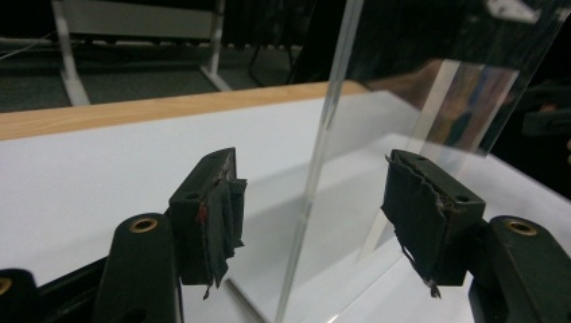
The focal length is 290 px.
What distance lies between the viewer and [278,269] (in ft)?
0.81

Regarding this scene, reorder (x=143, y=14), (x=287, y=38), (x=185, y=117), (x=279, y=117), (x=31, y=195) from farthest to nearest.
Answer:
(x=287, y=38), (x=143, y=14), (x=279, y=117), (x=185, y=117), (x=31, y=195)

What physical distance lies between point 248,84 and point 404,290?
1.92 metres

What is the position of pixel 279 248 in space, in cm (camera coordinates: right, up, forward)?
(-0.6, -7.8, 26.5)

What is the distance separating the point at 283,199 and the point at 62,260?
19.2 cm

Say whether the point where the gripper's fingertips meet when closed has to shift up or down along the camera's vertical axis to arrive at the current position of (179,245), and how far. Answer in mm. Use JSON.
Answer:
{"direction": "down", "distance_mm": 19}

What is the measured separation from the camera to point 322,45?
1556 millimetres

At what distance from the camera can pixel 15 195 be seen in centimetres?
23.7

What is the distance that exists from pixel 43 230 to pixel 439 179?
271 millimetres

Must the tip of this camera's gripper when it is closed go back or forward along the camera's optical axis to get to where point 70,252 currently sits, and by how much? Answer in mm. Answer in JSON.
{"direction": "forward", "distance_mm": 102}

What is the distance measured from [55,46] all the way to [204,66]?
0.86 metres

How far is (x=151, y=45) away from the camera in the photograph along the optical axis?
212.4cm

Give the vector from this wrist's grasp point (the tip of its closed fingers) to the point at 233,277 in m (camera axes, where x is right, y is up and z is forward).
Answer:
(-0.051, -0.090, 0.120)

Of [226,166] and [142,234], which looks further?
[226,166]

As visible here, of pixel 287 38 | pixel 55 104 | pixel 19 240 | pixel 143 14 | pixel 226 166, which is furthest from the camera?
pixel 287 38

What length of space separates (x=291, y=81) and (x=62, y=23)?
122.4 centimetres

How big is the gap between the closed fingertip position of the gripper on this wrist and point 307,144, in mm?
302

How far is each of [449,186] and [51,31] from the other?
7.445ft

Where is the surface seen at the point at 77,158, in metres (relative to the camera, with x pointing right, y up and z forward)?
(-0.204, 0.004, 0.285)

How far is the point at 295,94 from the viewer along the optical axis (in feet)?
1.89

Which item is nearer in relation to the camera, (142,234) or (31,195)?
(142,234)

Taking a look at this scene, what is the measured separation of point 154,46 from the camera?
6.983 feet

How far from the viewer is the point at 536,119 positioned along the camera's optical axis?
0.943 feet

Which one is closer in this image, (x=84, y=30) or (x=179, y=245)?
(x=179, y=245)

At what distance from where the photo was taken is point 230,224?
0.09 metres

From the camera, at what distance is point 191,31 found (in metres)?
1.78

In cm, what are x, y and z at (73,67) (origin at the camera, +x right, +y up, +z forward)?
(-106.5, 47.1, 145.4)
